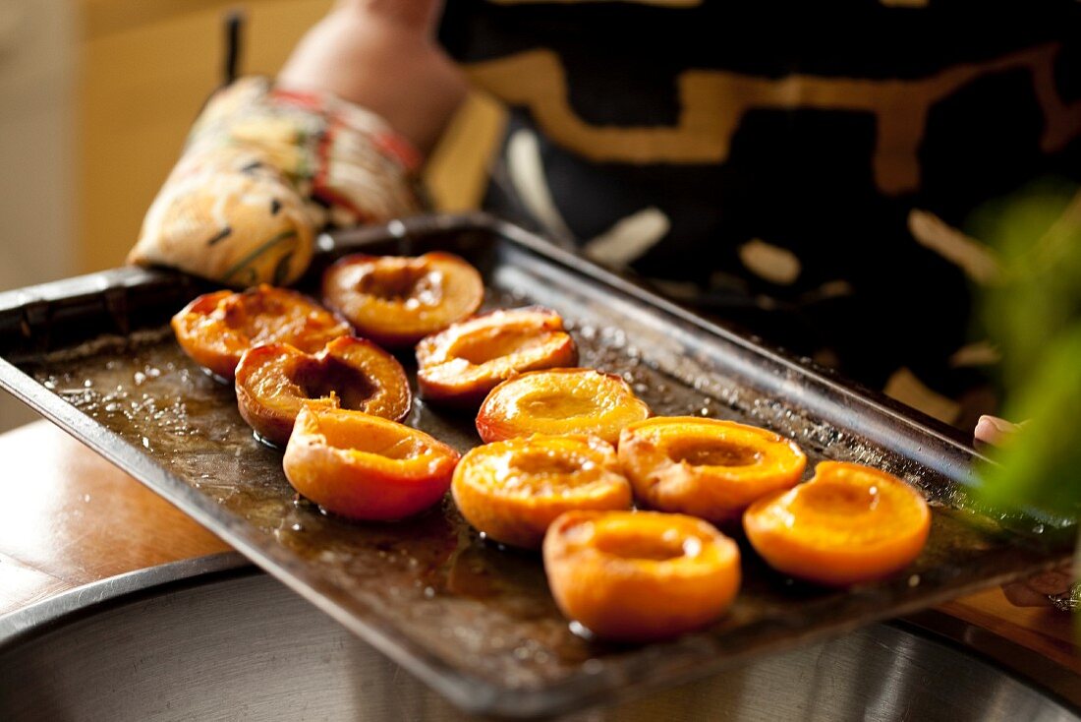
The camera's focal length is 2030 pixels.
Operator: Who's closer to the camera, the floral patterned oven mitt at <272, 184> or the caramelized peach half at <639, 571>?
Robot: caramelized peach half
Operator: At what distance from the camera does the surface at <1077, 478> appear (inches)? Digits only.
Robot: 22.0
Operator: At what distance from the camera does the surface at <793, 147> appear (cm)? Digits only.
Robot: 108.0
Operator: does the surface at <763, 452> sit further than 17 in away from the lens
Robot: Yep
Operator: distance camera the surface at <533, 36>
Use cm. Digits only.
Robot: 112.9
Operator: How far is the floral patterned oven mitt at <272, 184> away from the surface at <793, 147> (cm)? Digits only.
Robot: 28.1
